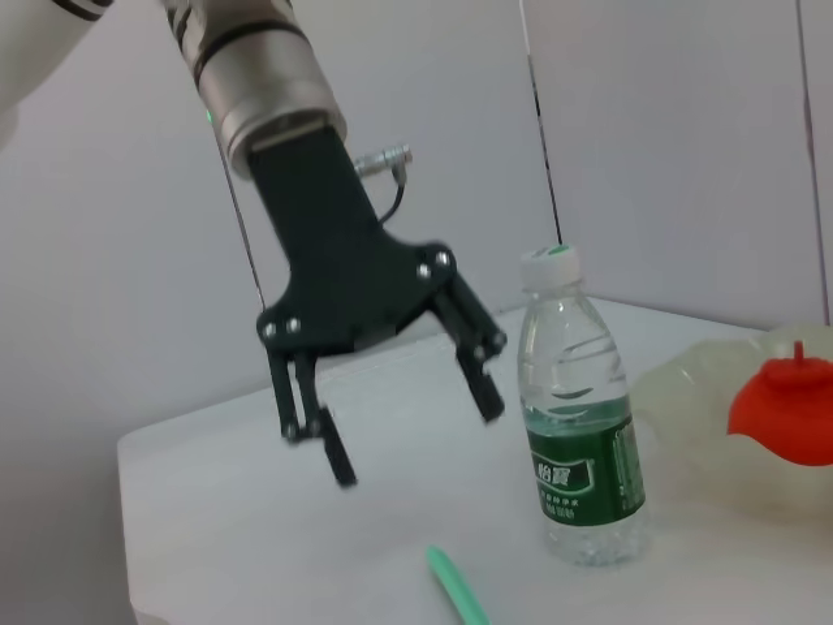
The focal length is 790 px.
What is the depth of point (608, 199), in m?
0.972
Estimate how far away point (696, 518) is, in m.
0.471
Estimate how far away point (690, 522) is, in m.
0.469
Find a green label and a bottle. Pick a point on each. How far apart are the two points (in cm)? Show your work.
Green label: pixel (588, 474), depth ≈ 42.4 cm
Bottle: pixel (570, 374), depth ≈ 42.3 cm
Gap in the image plane ≈ 5.5 cm
Depth gap = 42.4 - 42.3 = 0.1 cm
Straight-line distance = √(gap in the image plane² + depth gap²) = √(5.5² + 0.1²) = 5.5 cm
